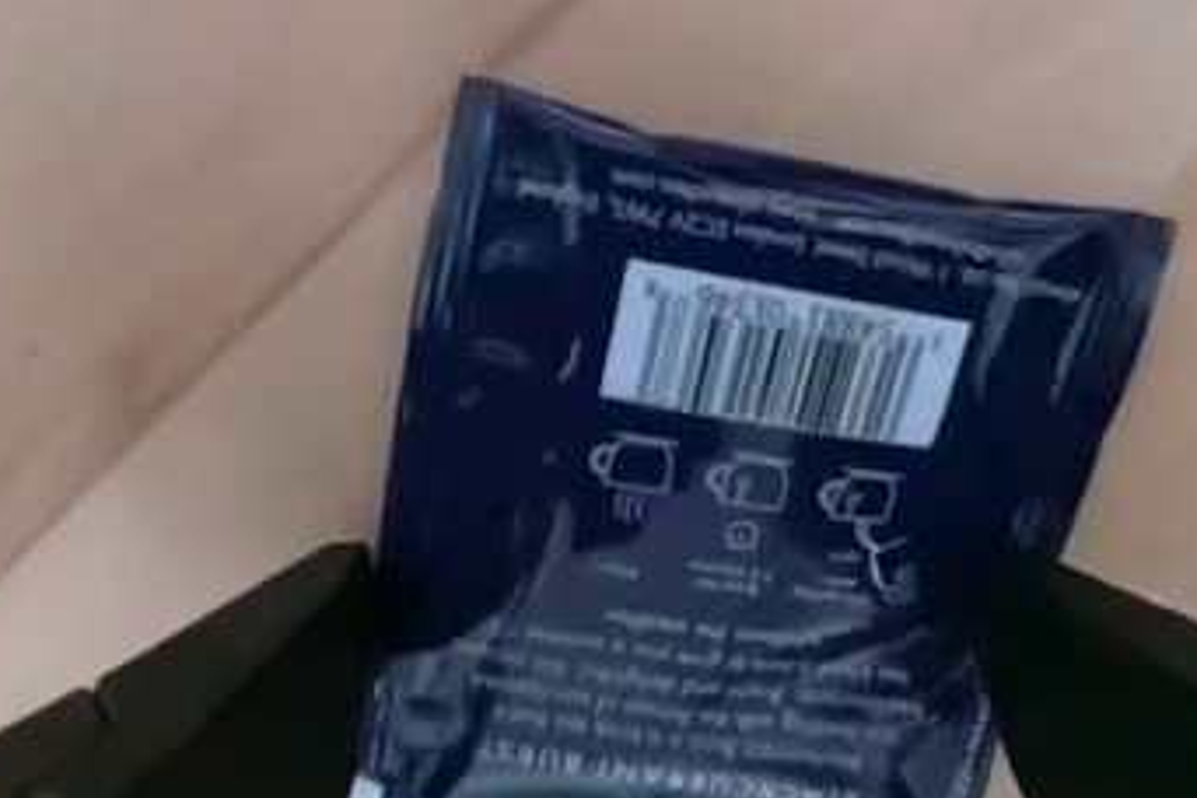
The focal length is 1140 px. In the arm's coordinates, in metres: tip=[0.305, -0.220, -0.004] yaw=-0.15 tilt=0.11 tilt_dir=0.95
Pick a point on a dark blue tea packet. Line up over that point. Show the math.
Dark blue tea packet: at (754, 502)
Spot straight below the gripper: (684, 606)
Error right in the image ≈ 0.004 m
Error up in the image ≈ 0.014 m
Image right, in the arm's axes = (cos(yaw), sin(yaw)) = (cos(-0.15), sin(-0.15)) = (0.989, -0.149)
Image up, in the arm's axes = (-sin(yaw), cos(yaw)) = (0.149, 0.989)
Move = error right · image right + error up · image up = 0.004 · (0.989, -0.149) + 0.014 · (0.149, 0.989) = (0.006, 0.013) m
Goal = tip + move = (0.305, -0.220) + (0.006, 0.013) = (0.311, -0.207) m
Distance to move = √(0.006² + 0.013²) = 0.014 m
Already lined up (within 0.02 m)? 0.014 < 0.02, so yes
